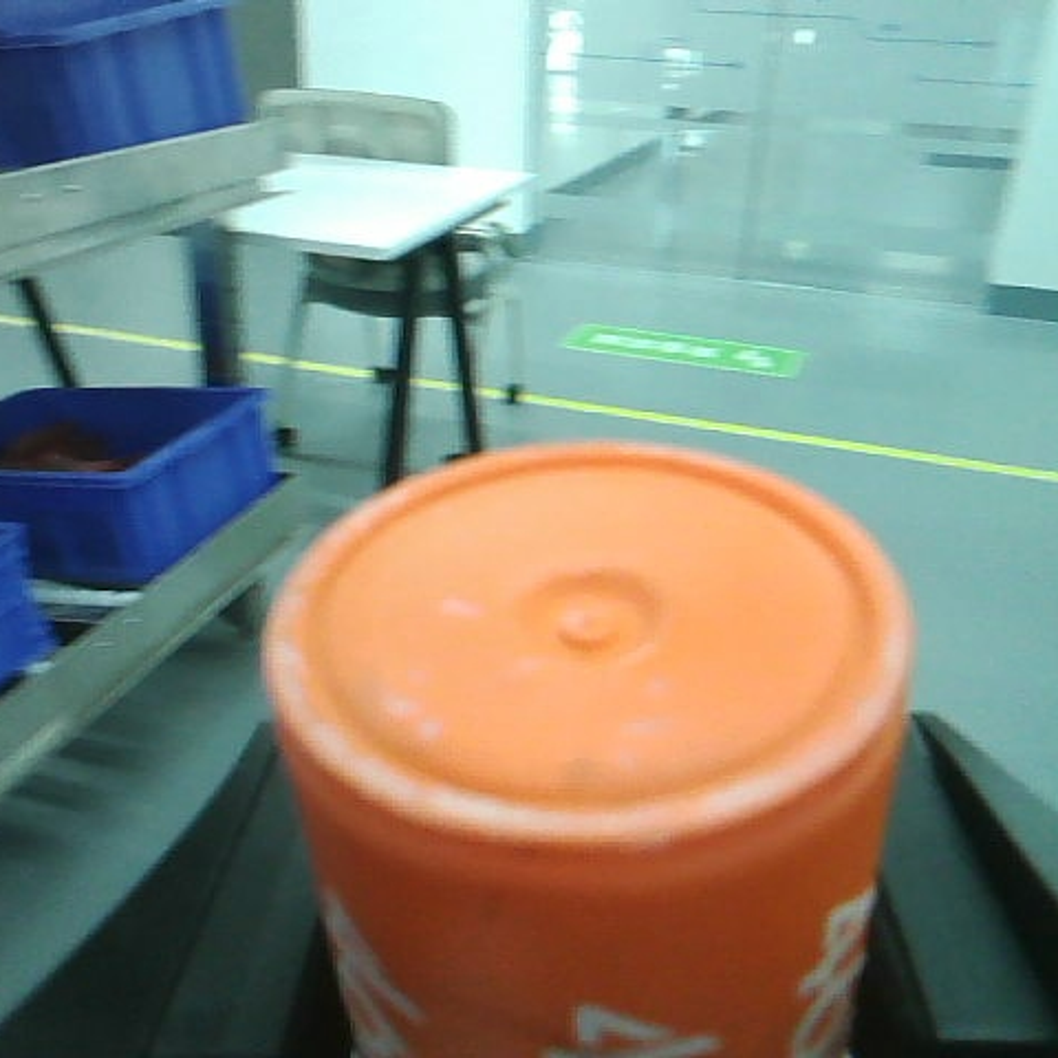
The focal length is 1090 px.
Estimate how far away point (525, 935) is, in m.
0.07
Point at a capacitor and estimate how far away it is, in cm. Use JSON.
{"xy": [585, 686], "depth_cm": 7.4}
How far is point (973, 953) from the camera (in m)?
0.08
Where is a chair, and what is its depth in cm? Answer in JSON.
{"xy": [331, 122], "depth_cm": 231.0}
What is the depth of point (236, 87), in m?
1.37
